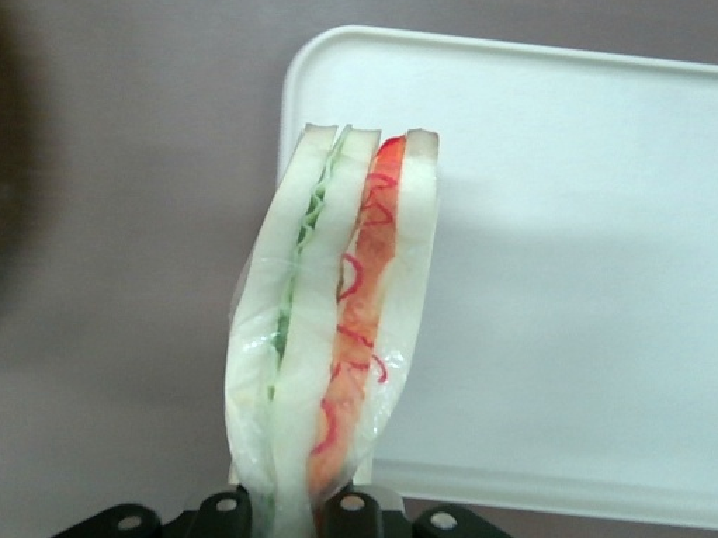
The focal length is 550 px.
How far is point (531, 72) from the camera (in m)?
0.272
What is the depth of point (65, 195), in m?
0.300
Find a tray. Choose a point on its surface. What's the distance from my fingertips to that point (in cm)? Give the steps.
Where the fingertips would meet: pixel (306, 461), depth: about 16.3 cm
Tray: pixel (603, 364), depth: about 31.7 cm
Forward = object depth - fingertip depth = 31.7 - 16.3 = 15.4 cm
Right of the fingertips: about 16.2 cm
Down from the fingertips: about -0.7 cm
Distance = sqrt(forward^2 + right^2 + down^2) = sqrt(15.4^2 + 16.2^2 + (-0.7)^2) = 22.4 cm
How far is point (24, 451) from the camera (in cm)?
35.4
